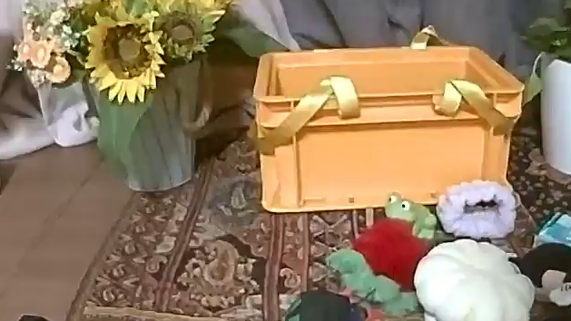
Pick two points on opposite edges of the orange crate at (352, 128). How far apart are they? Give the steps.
Actual size ≈ 28.2 cm
Edge pixels: (254, 133), (516, 118)
Size in pixels = sqrt((516 - 254)^2 + (133 - 118)^2) = 262 px
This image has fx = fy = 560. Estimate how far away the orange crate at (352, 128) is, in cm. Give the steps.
Distance from the camera = focal length * actual size / size in pixels = 560 * 28.2 / 262 = 60.3 cm
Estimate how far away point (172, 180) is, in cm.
70.2
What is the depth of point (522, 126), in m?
0.783
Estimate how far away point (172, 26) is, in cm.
57.7
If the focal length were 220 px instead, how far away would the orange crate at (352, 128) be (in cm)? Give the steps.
Distance from the camera = focal length * actual size / size in pixels = 220 * 28.2 / 262 = 23.7 cm
